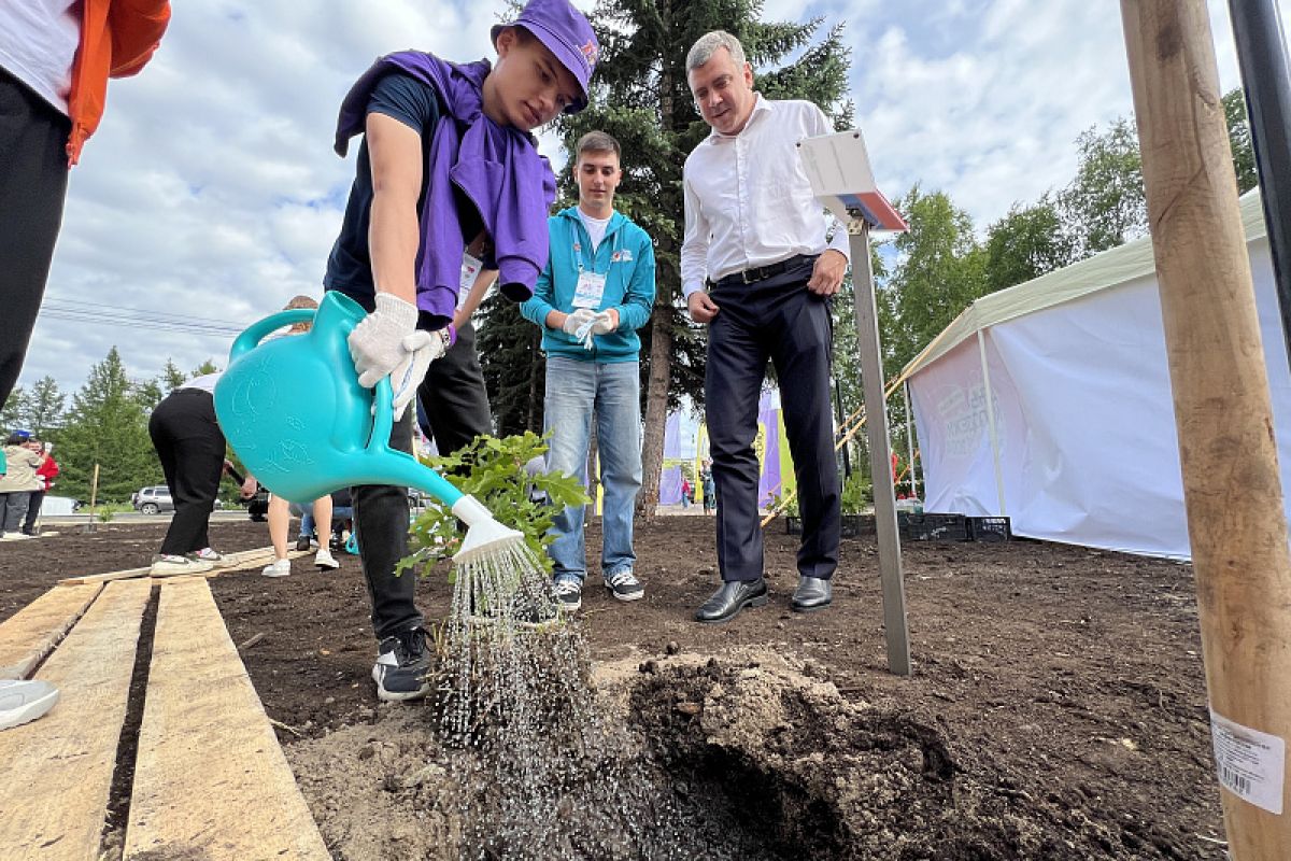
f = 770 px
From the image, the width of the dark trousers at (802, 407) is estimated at 0.34 m.
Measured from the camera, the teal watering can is 1.18 m away.
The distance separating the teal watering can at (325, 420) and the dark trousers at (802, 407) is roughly 1.32 m.
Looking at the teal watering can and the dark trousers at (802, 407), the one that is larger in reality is the dark trousers.
